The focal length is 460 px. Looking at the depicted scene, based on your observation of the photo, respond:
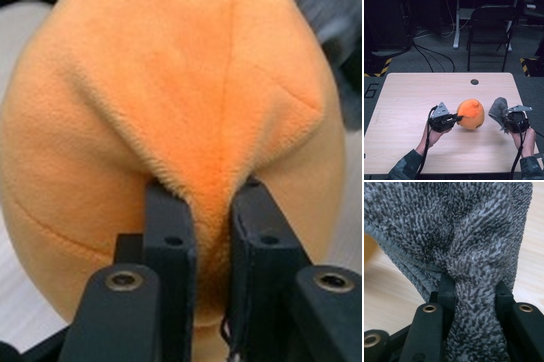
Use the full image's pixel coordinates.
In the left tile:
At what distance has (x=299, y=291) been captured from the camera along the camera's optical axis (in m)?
0.070

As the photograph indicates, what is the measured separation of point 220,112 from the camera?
0.324 ft

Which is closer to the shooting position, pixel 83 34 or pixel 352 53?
pixel 83 34

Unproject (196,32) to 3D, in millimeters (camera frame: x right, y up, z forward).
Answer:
(3, 34, 105)

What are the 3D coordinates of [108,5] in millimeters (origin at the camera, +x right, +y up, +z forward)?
(-16, 38, 99)

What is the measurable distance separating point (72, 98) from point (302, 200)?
0.207 ft

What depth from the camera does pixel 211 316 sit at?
0.096 metres

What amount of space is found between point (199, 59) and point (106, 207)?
1.52 inches

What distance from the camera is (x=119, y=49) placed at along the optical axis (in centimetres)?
9.6

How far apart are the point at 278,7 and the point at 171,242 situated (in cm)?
6.8

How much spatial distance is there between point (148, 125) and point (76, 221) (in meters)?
0.030

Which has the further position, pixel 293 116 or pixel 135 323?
pixel 293 116

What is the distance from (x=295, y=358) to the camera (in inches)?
2.97

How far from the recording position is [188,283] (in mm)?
79

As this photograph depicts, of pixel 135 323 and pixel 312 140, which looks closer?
pixel 135 323

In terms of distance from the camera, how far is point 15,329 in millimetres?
233

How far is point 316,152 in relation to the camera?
11.4cm
